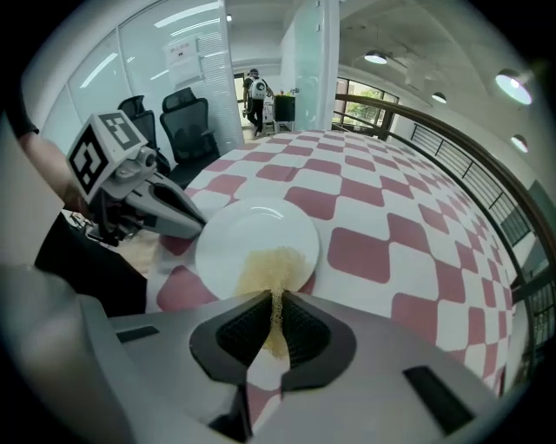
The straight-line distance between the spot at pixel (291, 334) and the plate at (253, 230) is 127mm.
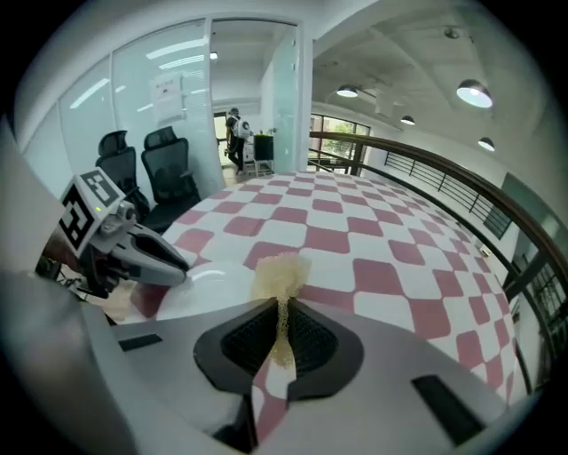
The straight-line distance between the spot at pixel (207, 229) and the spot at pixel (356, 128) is 6502mm.
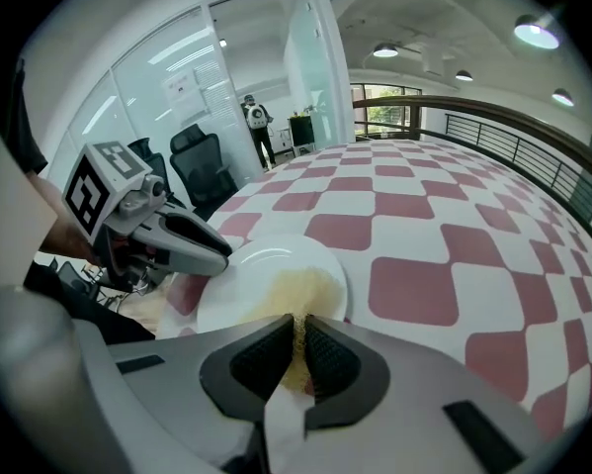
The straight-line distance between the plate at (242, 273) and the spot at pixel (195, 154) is 1457mm.
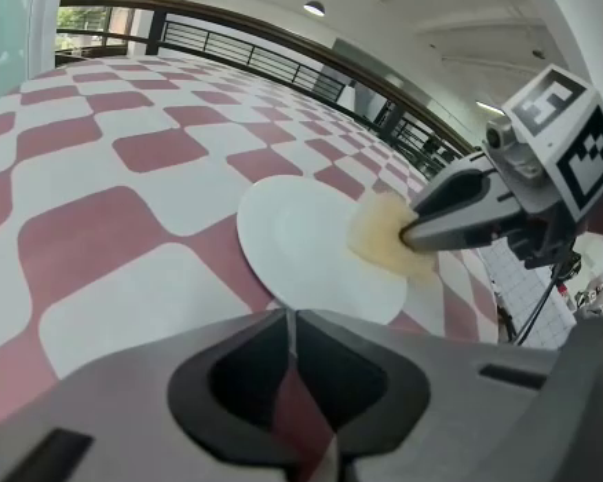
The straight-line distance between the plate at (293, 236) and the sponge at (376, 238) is 75mm.
